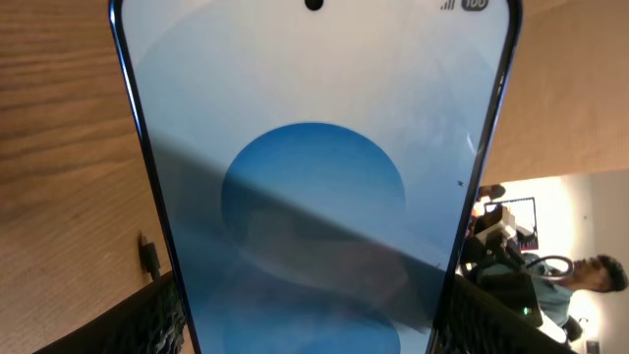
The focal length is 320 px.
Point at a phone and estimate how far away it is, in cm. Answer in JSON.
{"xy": [315, 103], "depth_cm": 7.3}
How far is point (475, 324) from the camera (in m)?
0.073
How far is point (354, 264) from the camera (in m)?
0.092
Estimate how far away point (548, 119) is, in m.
0.748
